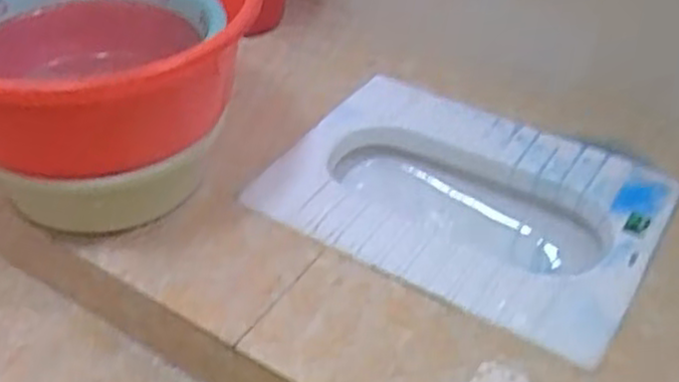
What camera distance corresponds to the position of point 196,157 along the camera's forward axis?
930 millimetres

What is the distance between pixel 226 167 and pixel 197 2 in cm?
23.0

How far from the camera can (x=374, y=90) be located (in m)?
1.25

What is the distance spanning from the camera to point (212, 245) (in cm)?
95.2

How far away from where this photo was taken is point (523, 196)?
3.581ft

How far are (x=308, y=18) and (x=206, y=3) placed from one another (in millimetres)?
373

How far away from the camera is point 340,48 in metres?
1.34

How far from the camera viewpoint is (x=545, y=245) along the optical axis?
41.40 inches

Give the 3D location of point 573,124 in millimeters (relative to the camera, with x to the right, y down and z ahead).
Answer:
(355, -103, 1188)

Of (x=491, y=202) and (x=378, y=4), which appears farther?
(x=378, y=4)

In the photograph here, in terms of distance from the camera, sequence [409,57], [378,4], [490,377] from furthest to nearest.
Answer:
[378,4]
[409,57]
[490,377]

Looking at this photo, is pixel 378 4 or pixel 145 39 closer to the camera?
pixel 145 39

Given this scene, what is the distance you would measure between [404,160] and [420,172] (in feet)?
0.10

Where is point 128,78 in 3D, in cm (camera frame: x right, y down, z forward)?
(-21.4, -11.3, 76.5)

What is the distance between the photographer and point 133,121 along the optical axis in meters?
0.81

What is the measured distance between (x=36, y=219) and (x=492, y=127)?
0.65 metres

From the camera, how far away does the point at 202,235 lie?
0.97m

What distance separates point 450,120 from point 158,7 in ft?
1.52

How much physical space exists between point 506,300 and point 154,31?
0.57 meters

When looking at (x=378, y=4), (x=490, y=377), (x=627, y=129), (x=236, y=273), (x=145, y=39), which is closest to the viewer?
(x=490, y=377)

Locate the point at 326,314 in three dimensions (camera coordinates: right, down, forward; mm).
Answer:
(-15, 140, 890)

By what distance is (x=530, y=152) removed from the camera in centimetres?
111.4

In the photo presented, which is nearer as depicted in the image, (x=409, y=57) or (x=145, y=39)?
(x=145, y=39)
